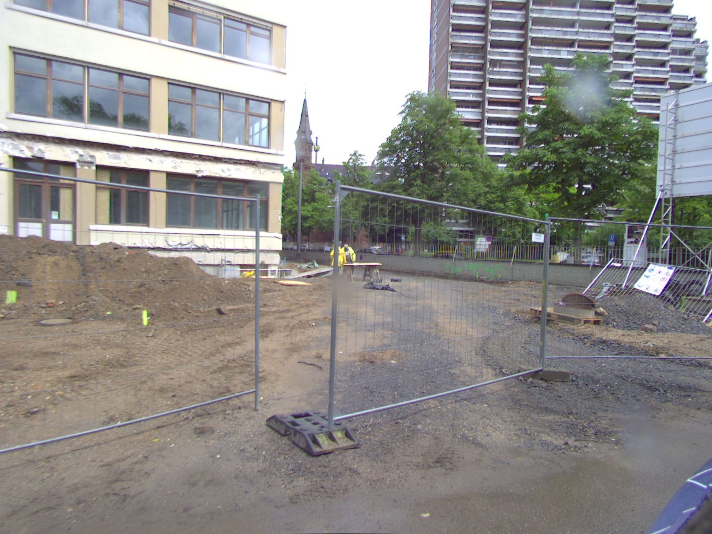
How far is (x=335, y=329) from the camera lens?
8.48 m

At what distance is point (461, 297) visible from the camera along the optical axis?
14.8m

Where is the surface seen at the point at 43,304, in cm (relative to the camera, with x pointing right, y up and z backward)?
(-663, -76, -924)

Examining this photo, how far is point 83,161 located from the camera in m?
18.9

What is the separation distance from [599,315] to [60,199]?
67.5 ft

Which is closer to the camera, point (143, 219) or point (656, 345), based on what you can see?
point (656, 345)

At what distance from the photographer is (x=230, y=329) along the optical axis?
7.67 metres

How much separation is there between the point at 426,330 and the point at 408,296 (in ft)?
19.5

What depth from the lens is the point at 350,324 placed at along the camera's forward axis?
918 centimetres

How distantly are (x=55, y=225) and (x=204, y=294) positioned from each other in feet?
39.9

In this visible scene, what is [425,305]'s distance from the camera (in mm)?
12387

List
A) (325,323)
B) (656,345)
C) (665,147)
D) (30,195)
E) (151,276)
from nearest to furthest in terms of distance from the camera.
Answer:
(656,345) < (325,323) < (151,276) < (665,147) < (30,195)

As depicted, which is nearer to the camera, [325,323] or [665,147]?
[325,323]

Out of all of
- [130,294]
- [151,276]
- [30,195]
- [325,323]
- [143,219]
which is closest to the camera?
[325,323]

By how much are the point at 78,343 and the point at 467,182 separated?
2685 cm

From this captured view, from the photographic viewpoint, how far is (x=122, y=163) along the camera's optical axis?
1960 cm

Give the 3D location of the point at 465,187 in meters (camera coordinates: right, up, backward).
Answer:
(7.30, 5.14, -29.53)

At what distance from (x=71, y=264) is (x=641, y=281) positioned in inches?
617

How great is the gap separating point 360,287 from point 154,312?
32.0 feet

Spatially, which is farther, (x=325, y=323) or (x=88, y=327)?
(x=325, y=323)

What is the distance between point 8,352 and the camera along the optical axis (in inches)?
219

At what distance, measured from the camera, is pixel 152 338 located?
671 cm

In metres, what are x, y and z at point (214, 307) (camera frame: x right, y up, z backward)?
(-3.15, -0.86, -9.77)
